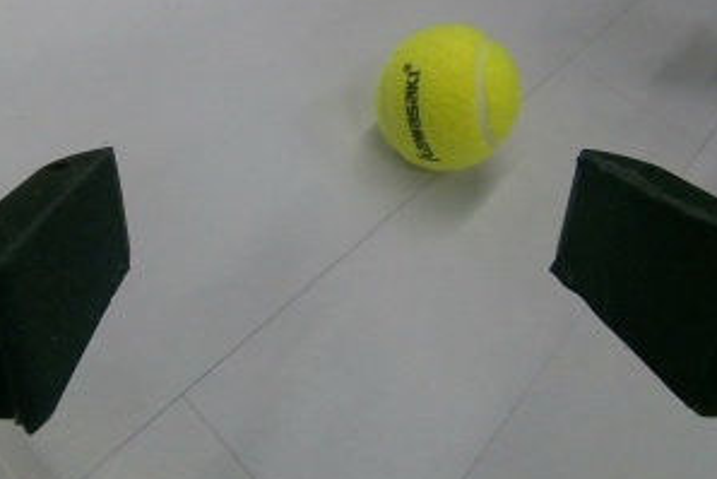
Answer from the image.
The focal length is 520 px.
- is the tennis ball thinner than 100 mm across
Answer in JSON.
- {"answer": true}
